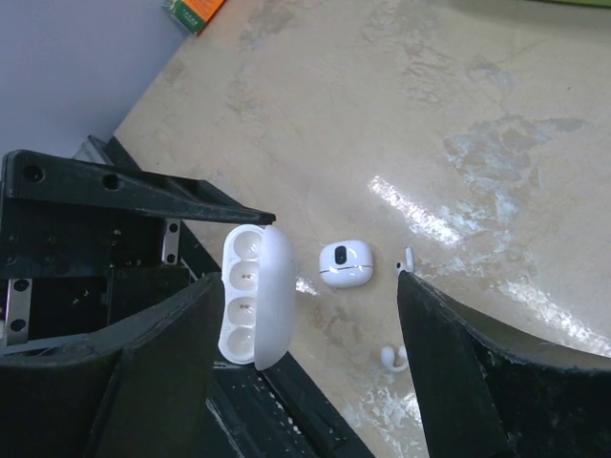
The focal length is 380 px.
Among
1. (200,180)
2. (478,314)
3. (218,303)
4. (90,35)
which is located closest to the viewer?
(478,314)

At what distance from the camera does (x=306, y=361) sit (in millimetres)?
372

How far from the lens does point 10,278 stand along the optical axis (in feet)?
0.573

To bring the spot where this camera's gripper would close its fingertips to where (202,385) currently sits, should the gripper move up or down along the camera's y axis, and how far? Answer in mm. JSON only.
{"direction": "down", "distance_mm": 31}

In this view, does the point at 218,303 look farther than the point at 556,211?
No

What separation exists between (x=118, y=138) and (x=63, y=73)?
120 millimetres

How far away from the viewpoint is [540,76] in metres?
0.348

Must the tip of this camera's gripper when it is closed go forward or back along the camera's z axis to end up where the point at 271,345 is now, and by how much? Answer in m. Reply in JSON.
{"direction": "forward", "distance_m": 0.028}

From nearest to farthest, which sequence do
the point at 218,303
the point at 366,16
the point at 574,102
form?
the point at 218,303, the point at 574,102, the point at 366,16

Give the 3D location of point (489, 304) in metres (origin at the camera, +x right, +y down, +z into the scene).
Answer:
(0.148, 0.059, 0.314)

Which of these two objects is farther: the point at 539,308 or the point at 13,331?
the point at 539,308

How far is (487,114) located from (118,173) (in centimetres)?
32.7

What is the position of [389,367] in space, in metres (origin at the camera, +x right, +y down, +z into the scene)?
(0.067, 0.117, 0.328)

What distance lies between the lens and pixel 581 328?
28.1 centimetres

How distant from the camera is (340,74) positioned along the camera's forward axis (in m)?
0.455

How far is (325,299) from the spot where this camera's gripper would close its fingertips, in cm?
23.7

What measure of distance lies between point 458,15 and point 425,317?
0.415 meters

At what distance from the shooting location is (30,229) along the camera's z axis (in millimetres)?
179

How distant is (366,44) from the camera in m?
0.451

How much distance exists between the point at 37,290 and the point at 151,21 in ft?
1.921

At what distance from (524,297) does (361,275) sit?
137 mm

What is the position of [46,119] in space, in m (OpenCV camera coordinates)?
(-0.434, -0.187, 0.603)

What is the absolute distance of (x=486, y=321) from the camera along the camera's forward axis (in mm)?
93

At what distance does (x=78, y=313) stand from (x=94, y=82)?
0.555 metres

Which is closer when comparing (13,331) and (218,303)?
(218,303)

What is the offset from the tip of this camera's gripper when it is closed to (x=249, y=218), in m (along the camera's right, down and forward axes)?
(-0.030, -0.026, 0.034)

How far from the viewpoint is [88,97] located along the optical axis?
623mm
